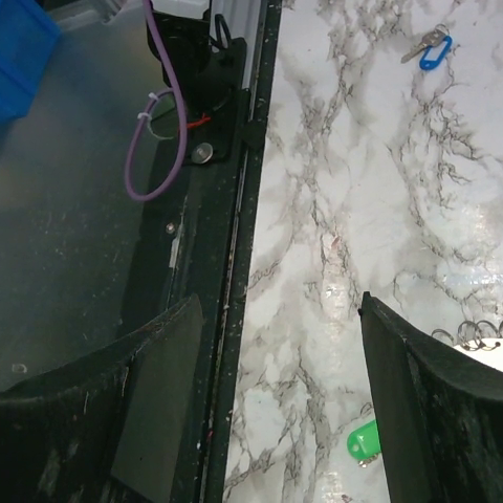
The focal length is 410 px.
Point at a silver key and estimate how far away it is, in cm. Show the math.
Location: (431, 39)
Endpoints: (401, 59), (446, 29)
Size in pixels = √((446 − 401)² + (59 − 29)²) = 54 px
Actual size ≈ 6.0 cm
Depth = focal length × actual size ÷ size in pixels = 410 × 6.0 ÷ 54 = 45.6 cm
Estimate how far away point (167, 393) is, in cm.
10.9
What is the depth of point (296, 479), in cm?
33.5
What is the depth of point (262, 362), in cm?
38.3
